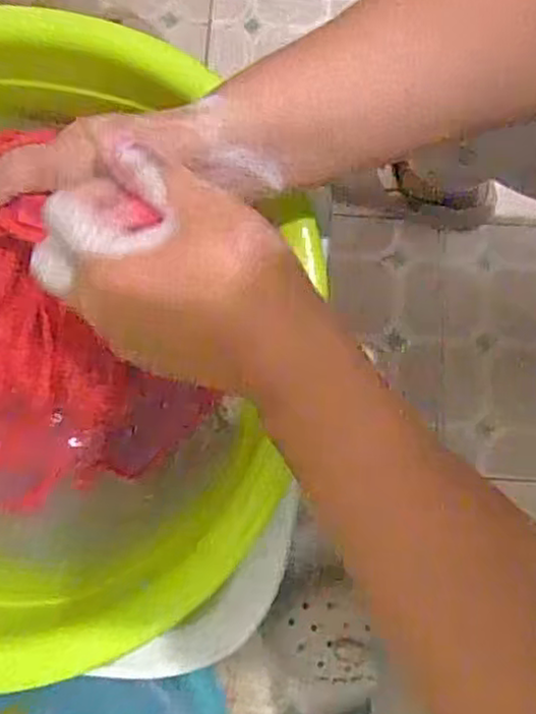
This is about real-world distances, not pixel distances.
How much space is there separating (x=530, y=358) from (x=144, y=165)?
2.240 ft

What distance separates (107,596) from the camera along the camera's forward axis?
1.201ft

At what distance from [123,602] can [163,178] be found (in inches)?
8.20

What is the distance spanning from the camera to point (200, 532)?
369 mm

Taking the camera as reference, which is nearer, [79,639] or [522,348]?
[79,639]

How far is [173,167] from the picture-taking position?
0.862 ft

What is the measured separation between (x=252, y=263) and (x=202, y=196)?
32mm

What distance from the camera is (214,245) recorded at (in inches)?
10.15

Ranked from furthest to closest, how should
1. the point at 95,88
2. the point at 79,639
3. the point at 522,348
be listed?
the point at 522,348 > the point at 95,88 > the point at 79,639

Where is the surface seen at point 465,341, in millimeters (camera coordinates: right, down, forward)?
(243, -24, 838)

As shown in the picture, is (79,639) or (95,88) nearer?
(79,639)

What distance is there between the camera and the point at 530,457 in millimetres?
812

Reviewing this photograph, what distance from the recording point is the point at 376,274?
2.721ft

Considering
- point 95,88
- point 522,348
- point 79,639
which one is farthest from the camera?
point 522,348

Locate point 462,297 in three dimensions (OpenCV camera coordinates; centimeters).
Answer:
(24.2, -7.7, 83.9)

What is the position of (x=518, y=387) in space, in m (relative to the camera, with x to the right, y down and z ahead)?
(0.303, 0.031, 0.828)

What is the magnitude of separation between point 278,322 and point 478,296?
2.080ft

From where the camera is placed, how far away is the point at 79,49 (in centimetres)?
37.6

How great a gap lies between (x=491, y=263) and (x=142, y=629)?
63.4 centimetres

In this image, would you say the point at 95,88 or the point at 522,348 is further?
the point at 522,348

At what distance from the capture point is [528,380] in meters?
0.827

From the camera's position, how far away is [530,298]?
2.730ft

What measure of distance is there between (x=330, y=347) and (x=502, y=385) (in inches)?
24.58
